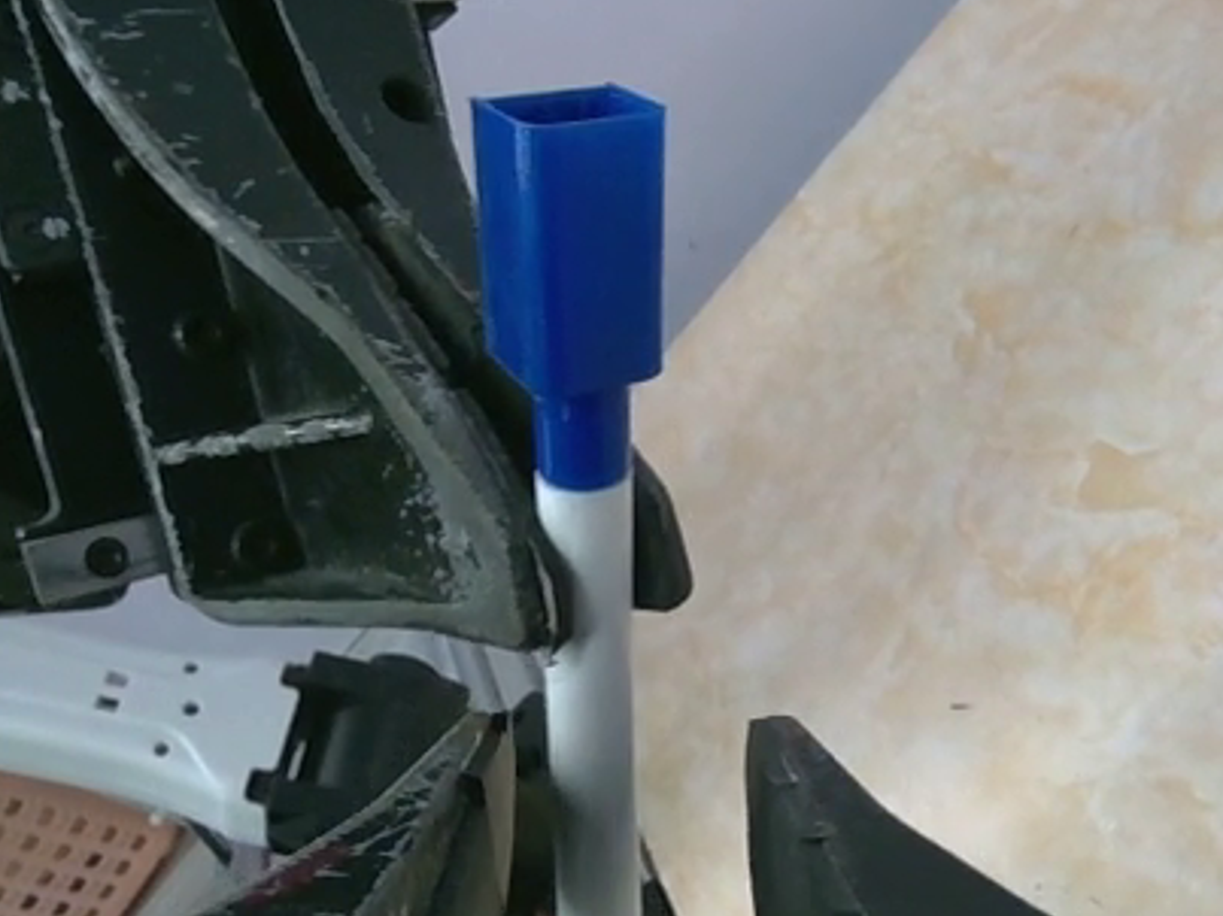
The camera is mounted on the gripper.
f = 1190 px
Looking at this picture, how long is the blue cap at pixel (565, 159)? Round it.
3 centimeters or so.
